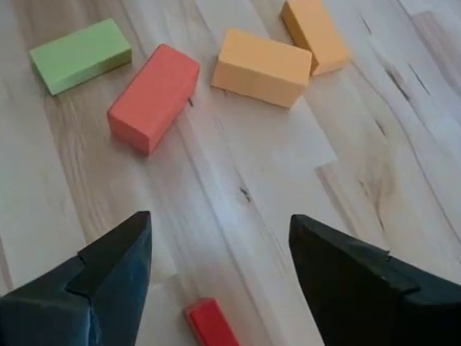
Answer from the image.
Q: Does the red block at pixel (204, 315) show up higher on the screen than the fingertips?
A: no
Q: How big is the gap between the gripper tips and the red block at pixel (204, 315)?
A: 78 mm
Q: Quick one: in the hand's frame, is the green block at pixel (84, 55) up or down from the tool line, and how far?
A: up: 48 mm
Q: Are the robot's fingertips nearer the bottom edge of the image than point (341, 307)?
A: no
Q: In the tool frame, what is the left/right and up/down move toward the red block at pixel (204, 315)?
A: left: 5 mm, down: 69 mm
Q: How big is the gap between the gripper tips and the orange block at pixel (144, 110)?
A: 110 mm
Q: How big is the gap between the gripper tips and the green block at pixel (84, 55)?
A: 168 mm
